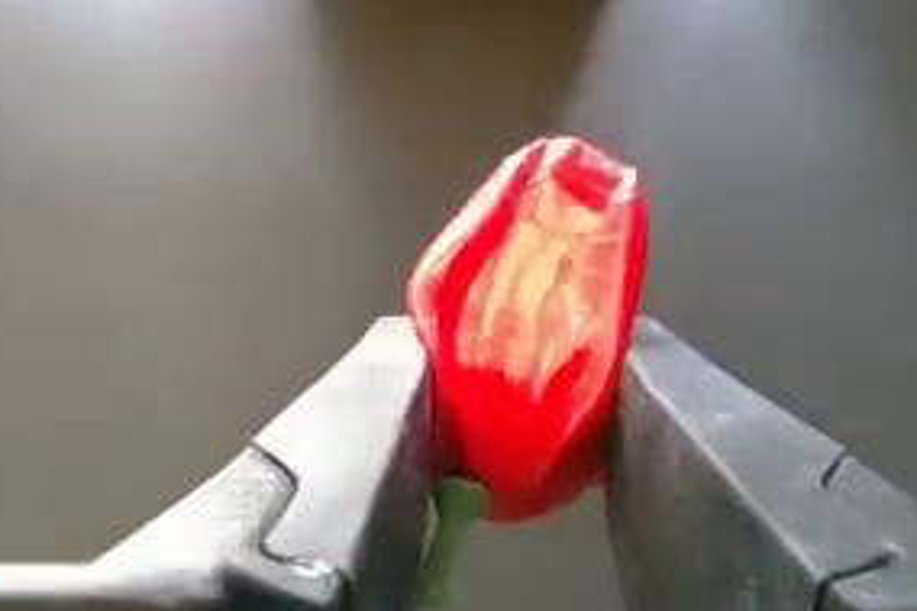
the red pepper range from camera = 100 millimetres
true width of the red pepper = 21 millimetres
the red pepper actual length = 35 millimetres
